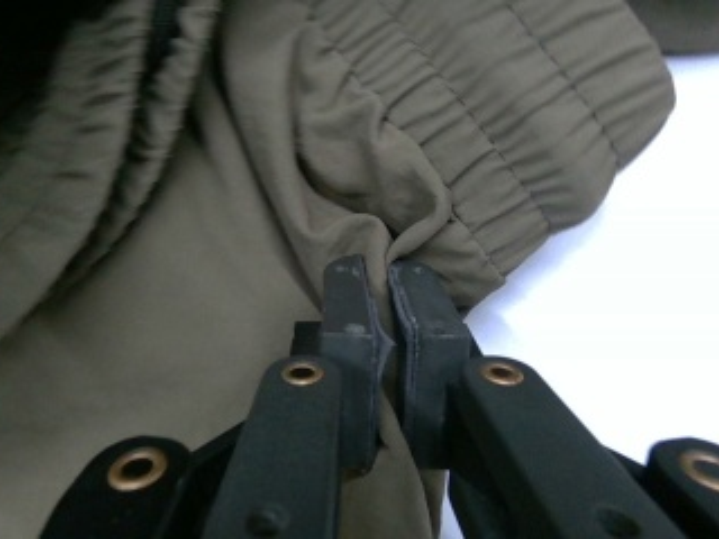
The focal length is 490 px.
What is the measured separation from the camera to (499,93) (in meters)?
0.101

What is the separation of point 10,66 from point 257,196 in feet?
0.292

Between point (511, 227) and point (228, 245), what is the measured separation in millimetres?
68

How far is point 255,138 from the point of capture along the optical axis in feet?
0.392

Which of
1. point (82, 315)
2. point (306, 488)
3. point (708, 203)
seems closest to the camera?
point (306, 488)

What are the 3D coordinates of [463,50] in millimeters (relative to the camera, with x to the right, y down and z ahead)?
(22, -47, 105)

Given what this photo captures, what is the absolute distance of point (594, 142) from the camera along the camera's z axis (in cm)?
10.2

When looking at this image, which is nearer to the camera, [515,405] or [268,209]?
[515,405]

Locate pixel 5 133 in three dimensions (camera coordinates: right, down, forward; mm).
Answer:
(-107, -41, 140)

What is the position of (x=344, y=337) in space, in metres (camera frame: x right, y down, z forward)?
(-0.002, 0.010, 0.075)

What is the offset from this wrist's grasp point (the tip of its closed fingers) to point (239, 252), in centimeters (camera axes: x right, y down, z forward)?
(-3.3, -1.1, 0.9)

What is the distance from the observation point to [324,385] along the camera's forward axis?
2.61 inches

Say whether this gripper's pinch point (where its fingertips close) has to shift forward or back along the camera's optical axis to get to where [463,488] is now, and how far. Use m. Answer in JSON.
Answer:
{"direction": "back", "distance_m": 0.040}

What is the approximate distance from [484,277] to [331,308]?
39mm

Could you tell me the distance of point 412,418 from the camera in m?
0.079

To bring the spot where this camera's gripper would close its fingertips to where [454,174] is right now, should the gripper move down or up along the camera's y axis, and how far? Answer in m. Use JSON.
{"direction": "up", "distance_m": 0.027}

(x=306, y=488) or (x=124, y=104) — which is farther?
(x=124, y=104)

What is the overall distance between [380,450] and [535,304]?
0.088m

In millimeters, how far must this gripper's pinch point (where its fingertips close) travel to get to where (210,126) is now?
66

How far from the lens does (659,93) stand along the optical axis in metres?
0.102

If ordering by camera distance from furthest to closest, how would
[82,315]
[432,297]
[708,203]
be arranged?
[708,203] > [82,315] > [432,297]

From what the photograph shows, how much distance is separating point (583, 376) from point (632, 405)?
0.015 meters

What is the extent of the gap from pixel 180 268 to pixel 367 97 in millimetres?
62

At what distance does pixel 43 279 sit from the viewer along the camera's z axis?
0.381 ft

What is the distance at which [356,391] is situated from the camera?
0.077m

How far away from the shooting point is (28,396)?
113 millimetres
